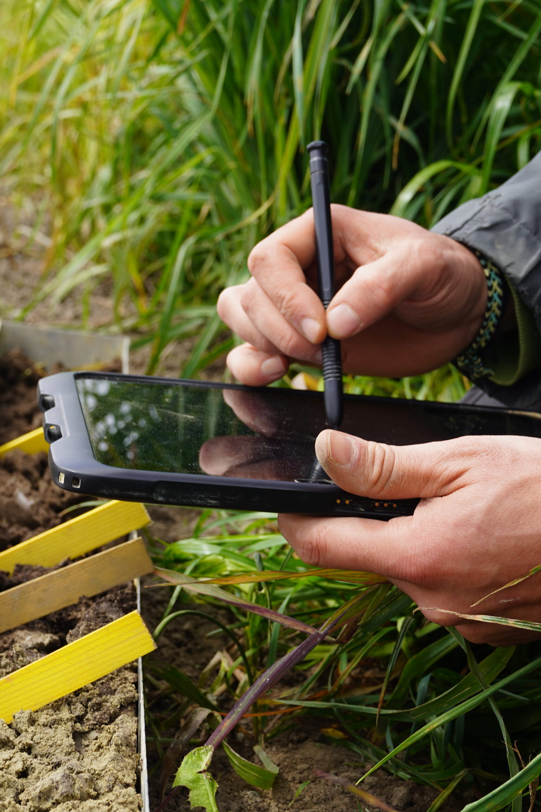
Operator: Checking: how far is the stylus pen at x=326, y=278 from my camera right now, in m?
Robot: 0.455 m
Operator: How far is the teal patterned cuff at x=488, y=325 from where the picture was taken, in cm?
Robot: 51.6 cm
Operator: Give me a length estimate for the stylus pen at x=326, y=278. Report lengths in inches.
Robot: 4.8 in
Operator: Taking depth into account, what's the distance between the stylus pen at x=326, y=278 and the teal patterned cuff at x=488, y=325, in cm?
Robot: 10.4 cm
